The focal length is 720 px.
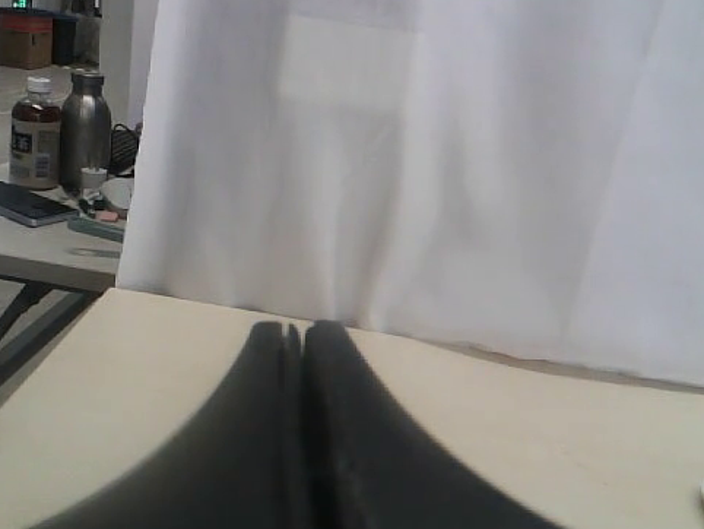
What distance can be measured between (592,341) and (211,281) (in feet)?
1.20

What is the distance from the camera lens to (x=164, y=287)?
0.71 metres

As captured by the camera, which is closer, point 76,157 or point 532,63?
point 532,63

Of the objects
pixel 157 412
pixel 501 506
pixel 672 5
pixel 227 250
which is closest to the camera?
pixel 501 506

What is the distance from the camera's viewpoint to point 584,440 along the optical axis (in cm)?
59.6

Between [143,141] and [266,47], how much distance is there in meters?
0.14

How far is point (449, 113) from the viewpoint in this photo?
0.63 metres

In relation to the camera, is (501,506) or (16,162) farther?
(16,162)

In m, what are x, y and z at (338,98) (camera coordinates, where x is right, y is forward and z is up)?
(-0.012, 0.633, 0.148)

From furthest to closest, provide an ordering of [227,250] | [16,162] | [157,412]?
[16,162] > [227,250] > [157,412]

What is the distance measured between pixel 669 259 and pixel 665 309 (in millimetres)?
48

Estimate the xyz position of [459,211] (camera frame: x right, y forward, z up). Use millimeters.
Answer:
(98, 663, 49)

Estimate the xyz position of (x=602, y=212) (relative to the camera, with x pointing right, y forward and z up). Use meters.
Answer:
(0.222, 0.656, 0.047)

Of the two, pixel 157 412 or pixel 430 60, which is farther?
pixel 430 60

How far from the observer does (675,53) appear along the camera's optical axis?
615 millimetres

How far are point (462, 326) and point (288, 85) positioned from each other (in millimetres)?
282

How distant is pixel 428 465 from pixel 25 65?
5.49 meters

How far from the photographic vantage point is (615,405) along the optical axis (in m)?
0.66

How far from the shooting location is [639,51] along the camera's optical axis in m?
0.61

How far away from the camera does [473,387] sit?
0.65 meters

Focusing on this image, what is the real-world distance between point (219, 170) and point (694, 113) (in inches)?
16.44

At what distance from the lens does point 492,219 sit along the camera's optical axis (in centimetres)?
66.2

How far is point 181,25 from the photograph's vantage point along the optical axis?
0.61 m
